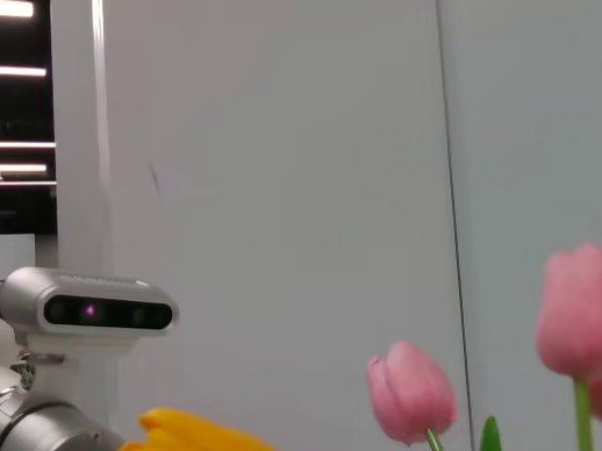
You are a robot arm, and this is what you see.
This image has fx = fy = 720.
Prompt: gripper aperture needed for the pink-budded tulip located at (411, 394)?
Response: Around 3.5 centimeters, I'd say.

